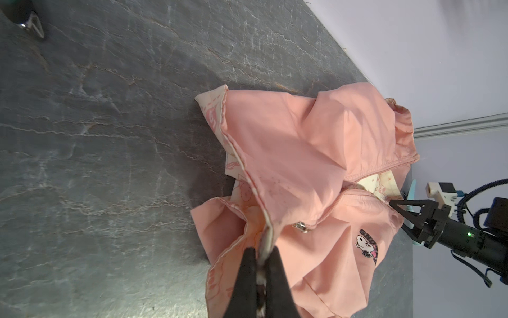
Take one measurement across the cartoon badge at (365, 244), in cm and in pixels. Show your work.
Physical size ~ 4.5 cm
Endpoints: (357, 236), (377, 256)
Size in the image = sqrt((377 - 357)**2 + (256 - 236)**2) = 28 px
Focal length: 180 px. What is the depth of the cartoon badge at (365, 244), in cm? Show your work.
Distance from the camera = focal length * physical size / size in the image = 180 * 4.5 / 28 = 28.9 cm
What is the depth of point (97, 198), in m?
0.151
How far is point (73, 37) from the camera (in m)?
0.150
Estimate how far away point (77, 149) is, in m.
0.146
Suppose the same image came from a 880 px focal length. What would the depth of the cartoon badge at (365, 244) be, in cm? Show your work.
Distance from the camera = focal length * physical size / size in the image = 880 * 4.5 / 28 = 141.4 cm
